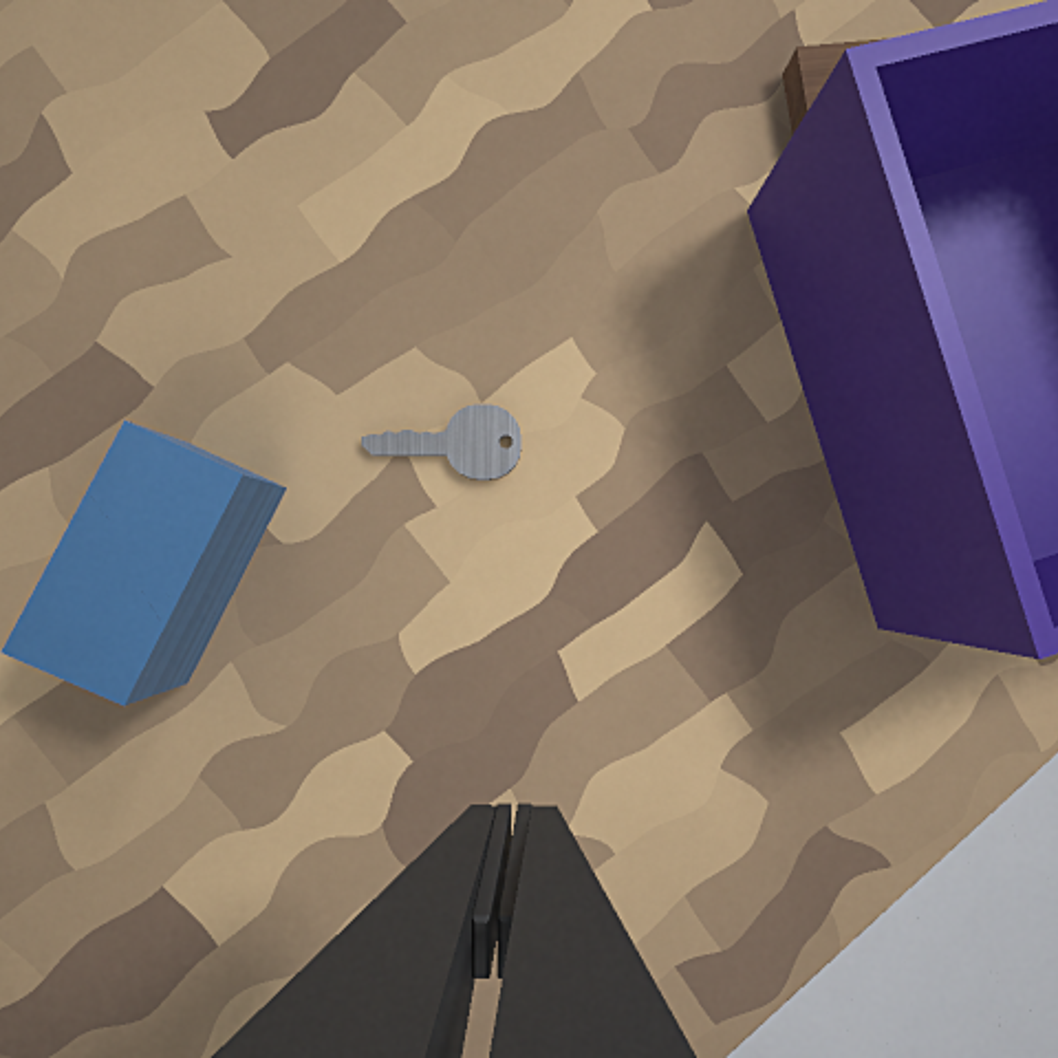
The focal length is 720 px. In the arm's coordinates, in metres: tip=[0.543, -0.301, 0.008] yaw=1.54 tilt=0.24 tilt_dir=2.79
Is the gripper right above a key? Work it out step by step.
Key: pixel (459, 441)
Going straight down, the gripper lands at: (522, 702)
Gap right in the picture: about -0.020 m
Gap up in the picture: about 0.075 m
Picture right, in the arm's axes = (cos(yaw), sin(yaw)) = (cos(1.54), sin(1.54)) = (0.031, 1.000)
Picture up, in the arm's axes = (-sin(yaw), cos(yaw)) = (-1.000, 0.031)
Move = gap right * picture right + gap up * picture up = -0.020 * (0.031, 1.000) + 0.075 * (-1.000, 0.031) = (-0.076, -0.018) m
Goal = tip + move = (0.543, -0.301) + (-0.076, -0.018) = (0.467, -0.319) m
Length of the move = sqrt((-0.076)^2 + (-0.018)^2) = 0.078 m
Lined up (within 0.02 m)? 0.078 >= 0.02, so no
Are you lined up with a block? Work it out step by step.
Block: pixel (144, 567)
Going straight down, the gripper lands at: (522, 702)
Gap right in the picture: about -0.091 m
Gap up in the picture: about 0.038 m
Picture right, in the arm's axes = (cos(yaw), sin(yaw)) = (cos(1.54), sin(1.54)) = (0.031, 1.000)
Picture up, in the arm's axes = (-sin(yaw), cos(yaw)) = (-1.000, 0.031)
Move = gap right * picture right + gap up * picture up = -0.091 * (0.031, 1.000) + 0.038 * (-1.000, 0.031) = (-0.041, -0.090) m
Goal = tip + move = (0.543, -0.301) + (-0.041, -0.090) = (0.502, -0.391) m
Length of the move = sqrt((-0.041)^2 + (-0.090)^2) = 0.099 m
Lined up (within 0.02 m)? 0.099 >= 0.02, so no
